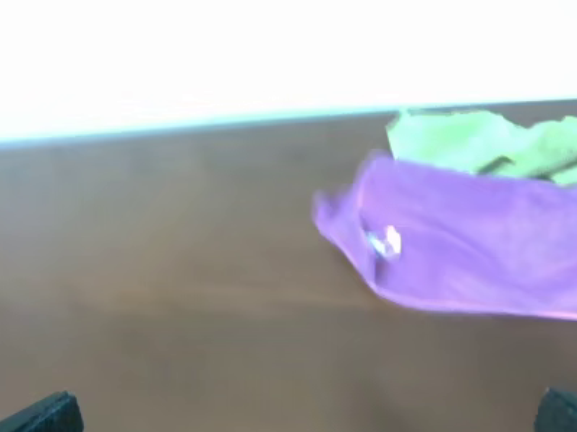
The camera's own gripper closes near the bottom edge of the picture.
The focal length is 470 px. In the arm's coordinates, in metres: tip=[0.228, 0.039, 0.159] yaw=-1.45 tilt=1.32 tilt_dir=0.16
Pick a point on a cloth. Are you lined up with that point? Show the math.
Cloth: pixel (462, 243)
Spot straight below the gripper: below the image
Error right in the image ≈ 0.096 m
Error up in the image ≈ 0.230 m
Image right, in the arm's axes = (cos(yaw), sin(yaw)) = (cos(-1.45), sin(-1.45)) = (0.121, -0.993)
Image up, in the arm's axes = (-sin(yaw), cos(yaw)) = (0.993, 0.121)
Move = error right * image right + error up * image up = 0.096 * (0.121, -0.993) + 0.230 * (0.993, 0.121) = (0.240, -0.067) m
Goal = tip + move = (0.228, 0.039) + (0.240, -0.067) = (0.468, -0.028) m
Distance to move = sqrt(0.240^2 + (-0.067)^2) = 0.249 m
Lined up (within 0.02 m)? 0.249 >= 0.02, so no
